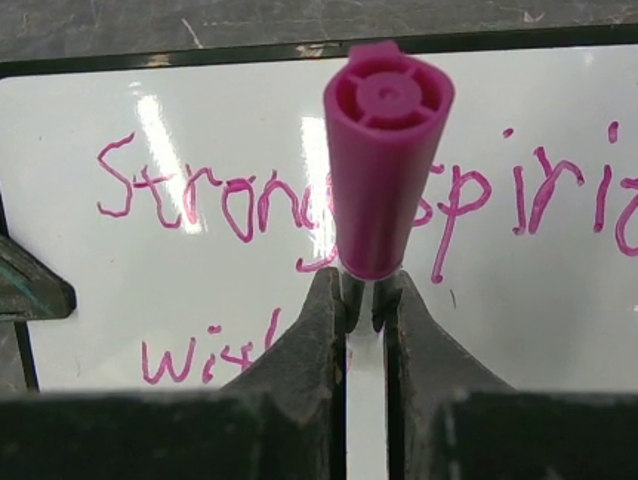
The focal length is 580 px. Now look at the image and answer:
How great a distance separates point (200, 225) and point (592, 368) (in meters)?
0.144

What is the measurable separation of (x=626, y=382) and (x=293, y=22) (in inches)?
12.09

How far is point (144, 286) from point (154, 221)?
2.8 centimetres

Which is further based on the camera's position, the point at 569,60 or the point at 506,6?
the point at 506,6

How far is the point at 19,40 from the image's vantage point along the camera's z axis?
0.470 meters

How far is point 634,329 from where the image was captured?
6.69 inches

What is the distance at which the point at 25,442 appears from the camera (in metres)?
0.036

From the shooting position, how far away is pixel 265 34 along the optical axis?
391 mm

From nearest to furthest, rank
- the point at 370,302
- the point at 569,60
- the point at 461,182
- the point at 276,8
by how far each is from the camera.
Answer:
the point at 370,302 → the point at 569,60 → the point at 461,182 → the point at 276,8

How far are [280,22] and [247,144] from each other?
0.219 metres

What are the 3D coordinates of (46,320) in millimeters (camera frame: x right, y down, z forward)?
(-116, 34, 261)

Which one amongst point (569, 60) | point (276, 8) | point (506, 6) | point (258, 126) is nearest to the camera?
point (569, 60)

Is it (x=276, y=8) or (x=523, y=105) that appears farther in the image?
(x=276, y=8)

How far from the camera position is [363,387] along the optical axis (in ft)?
0.688

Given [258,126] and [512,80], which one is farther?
[258,126]

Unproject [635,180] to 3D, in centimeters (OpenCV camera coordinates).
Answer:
(9.2, -1.7, 15.9)

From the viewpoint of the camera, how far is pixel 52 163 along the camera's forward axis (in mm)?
236

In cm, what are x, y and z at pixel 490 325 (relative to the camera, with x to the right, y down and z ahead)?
(5.6, 2.8, 18.7)

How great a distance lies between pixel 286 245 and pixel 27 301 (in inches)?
4.63

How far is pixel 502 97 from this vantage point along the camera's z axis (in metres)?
0.167

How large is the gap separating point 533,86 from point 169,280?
0.494 ft

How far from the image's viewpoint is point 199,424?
0.040 meters

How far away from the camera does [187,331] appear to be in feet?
0.770
